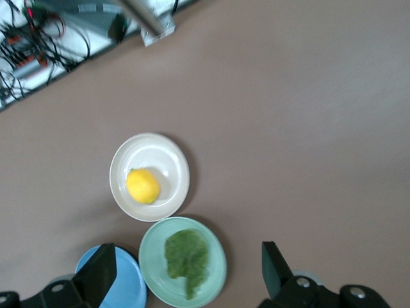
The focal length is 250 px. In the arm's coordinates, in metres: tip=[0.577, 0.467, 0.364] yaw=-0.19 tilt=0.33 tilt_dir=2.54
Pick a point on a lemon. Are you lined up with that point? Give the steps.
Lemon: at (142, 185)
Where the gripper would land: (252, 185)
Offset right in the picture ≈ -0.223 m
Offset up in the picture ≈ 0.001 m
Picture right, in the arm's axes = (cos(yaw), sin(yaw)) = (cos(-0.19), sin(-0.19)) = (0.982, -0.189)
Picture up, in the arm's axes = (-sin(yaw), cos(yaw)) = (0.189, 0.982)
Move = offset right × picture right + offset up × picture up = -0.223 × (0.982, -0.189) + 0.001 × (0.189, 0.982) = (-0.219, 0.043) m
New position = tip + move = (0.577, 0.467) + (-0.219, 0.043) = (0.358, 0.510) m
Distance to move = √((-0.219)² + 0.043²) = 0.223 m
Lined up (within 0.02 m)? 0.223 ≥ 0.02, so no
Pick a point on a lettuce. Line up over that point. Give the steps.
Lettuce: at (185, 254)
Where the gripper would land: (252, 185)
Offset right in the picture ≈ -0.146 m
Offset up in the picture ≈ -0.151 m
Picture right, in the arm's axes = (cos(yaw), sin(yaw)) = (cos(-0.19), sin(-0.19)) = (0.982, -0.189)
Picture up, in the arm's axes = (-sin(yaw), cos(yaw)) = (0.189, 0.982)
Move = offset right × picture right + offset up × picture up = -0.146 × (0.982, -0.189) + (-0.151) × (0.189, 0.982) = (-0.172, -0.121) m
New position = tip + move = (0.577, 0.467) + (-0.172, -0.121) = (0.405, 0.346) m
Distance to move = √((-0.172)² + (-0.121)²) = 0.210 m
Lined up before moving (within 0.02 m)? 0.210 ≥ 0.02, so no
